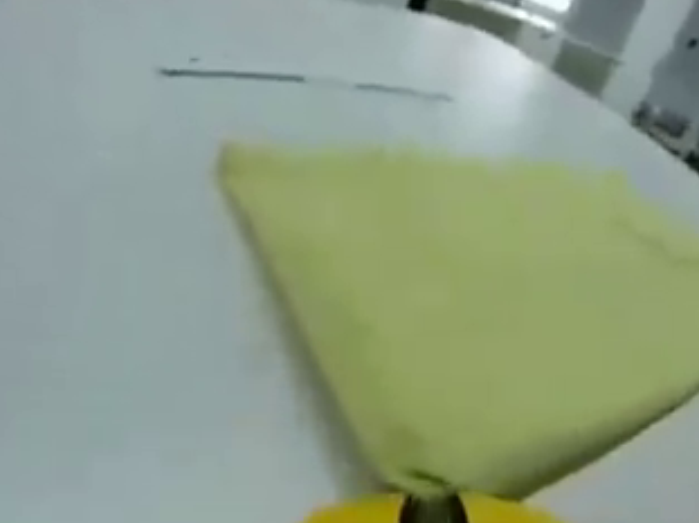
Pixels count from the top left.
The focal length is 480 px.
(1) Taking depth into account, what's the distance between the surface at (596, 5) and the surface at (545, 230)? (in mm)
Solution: 4477 mm.
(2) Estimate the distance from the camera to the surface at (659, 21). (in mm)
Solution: 3103 mm.
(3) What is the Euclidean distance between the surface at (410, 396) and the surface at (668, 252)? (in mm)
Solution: 270 mm.
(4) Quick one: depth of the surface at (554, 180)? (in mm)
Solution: 345 mm.
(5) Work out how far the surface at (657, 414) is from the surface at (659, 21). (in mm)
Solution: 4412 mm.
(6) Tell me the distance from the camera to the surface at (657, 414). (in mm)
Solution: 171 mm.
